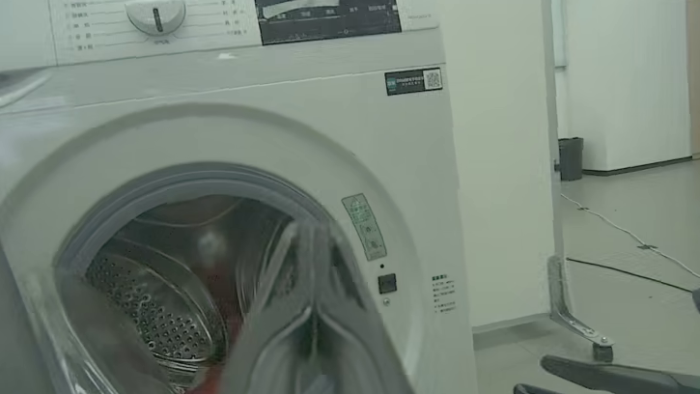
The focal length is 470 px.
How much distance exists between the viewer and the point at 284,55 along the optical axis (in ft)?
1.516

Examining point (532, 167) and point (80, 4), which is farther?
point (532, 167)

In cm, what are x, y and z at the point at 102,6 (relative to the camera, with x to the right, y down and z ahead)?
(-23.0, -17.7, 41.7)

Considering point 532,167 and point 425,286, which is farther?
point 532,167

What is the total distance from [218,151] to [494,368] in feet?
3.292

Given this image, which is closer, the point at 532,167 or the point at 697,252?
the point at 532,167

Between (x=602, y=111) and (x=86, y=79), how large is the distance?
11.260ft

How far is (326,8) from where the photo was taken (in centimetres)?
46.9

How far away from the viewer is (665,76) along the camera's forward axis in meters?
3.247

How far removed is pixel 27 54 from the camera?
40.3cm

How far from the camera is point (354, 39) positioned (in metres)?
0.478

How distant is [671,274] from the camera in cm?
167.1

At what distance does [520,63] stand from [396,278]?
2.665 ft

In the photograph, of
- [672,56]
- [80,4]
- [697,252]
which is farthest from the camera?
[672,56]

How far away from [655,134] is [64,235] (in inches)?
147.34

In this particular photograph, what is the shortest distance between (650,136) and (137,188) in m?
3.654

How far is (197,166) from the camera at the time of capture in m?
0.464

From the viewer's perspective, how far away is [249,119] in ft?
1.533

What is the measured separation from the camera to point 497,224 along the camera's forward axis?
1219 millimetres

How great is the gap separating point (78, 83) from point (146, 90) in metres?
0.061

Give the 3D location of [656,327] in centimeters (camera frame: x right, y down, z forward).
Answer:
(84.3, 36.3, 133.2)

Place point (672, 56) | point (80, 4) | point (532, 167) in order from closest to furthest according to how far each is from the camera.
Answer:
point (80, 4), point (532, 167), point (672, 56)

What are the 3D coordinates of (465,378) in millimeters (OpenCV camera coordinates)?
(137, 217, 568)
